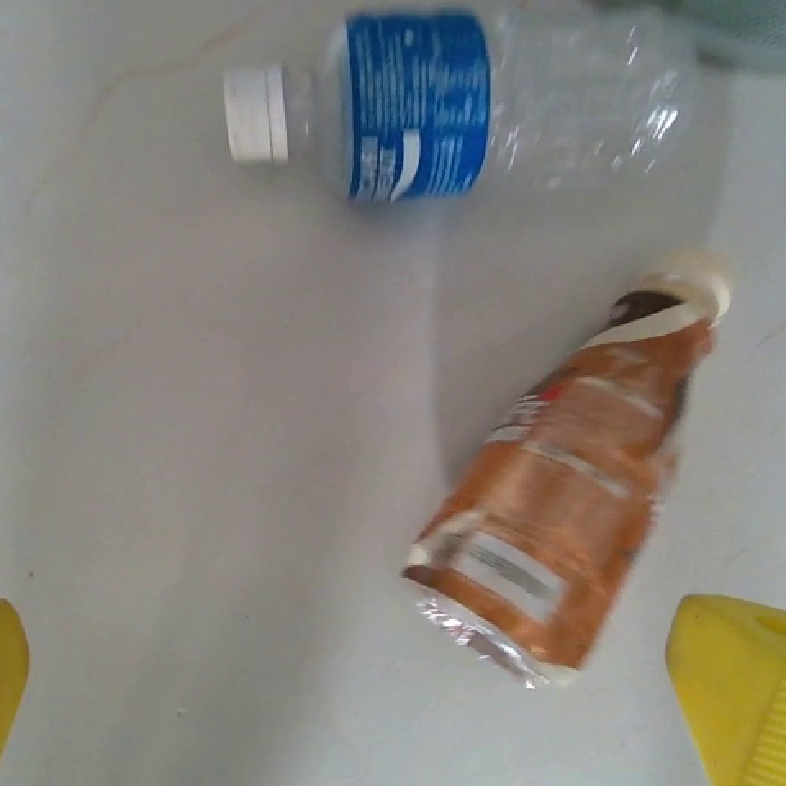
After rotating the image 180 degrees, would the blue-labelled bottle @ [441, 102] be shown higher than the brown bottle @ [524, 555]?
No
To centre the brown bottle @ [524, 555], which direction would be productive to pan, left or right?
Right
